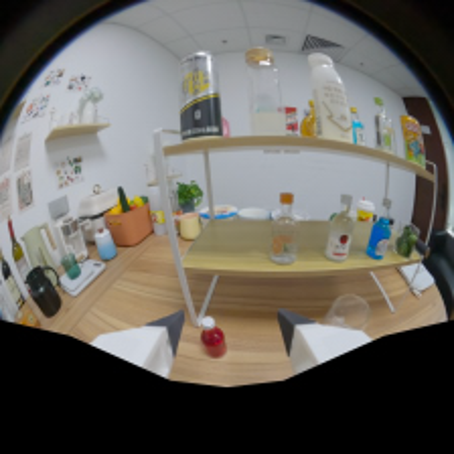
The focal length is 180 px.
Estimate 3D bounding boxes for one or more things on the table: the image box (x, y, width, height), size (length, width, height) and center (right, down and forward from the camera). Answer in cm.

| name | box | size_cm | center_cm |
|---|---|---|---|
| red bottle | [201, 316, 26, 41] | [3.7, 2.4, 9.8] | [-2.1, 18.1, 23.6] |

